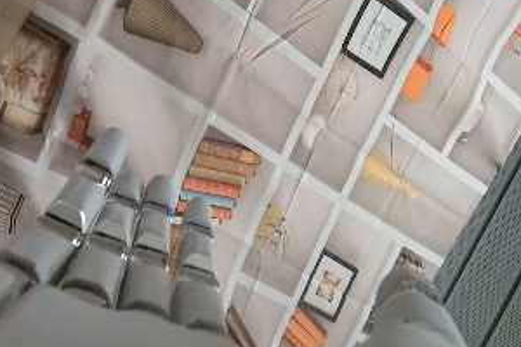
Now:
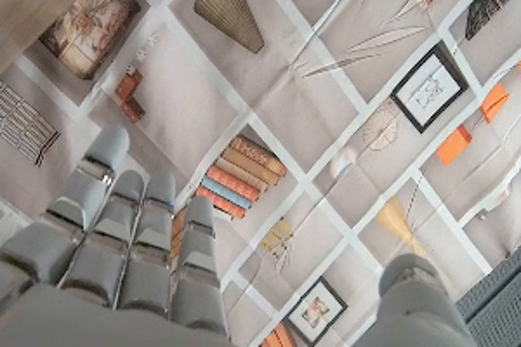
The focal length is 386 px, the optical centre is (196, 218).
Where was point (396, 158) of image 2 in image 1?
[365, 110]
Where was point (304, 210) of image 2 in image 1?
[289, 190]
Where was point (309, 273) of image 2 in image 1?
[311, 250]
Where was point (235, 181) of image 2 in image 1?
[213, 184]
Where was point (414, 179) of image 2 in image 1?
[387, 125]
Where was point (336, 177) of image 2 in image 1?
[310, 148]
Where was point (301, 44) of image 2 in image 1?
[239, 29]
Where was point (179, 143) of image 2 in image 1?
[146, 165]
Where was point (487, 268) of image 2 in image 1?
[481, 187]
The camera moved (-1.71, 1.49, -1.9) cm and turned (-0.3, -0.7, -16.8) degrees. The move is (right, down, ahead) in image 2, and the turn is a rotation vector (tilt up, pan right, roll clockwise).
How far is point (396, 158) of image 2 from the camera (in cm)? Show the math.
In image 1: (365, 110)
Lens distortion: small, but non-square pixels can throw off triangulation
Estimated depth ≈ 69.7 cm
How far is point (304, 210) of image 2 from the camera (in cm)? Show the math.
In image 1: (289, 190)
Lens distortion: small
Corrected for the turn = (289, 190) rotated by (0.3, 0.7, 16.8) degrees = (298, 217)
Disparity in y = 217 - 210 = 7 px, too small to triangulate
Estimated depth ≈ 69.6 cm
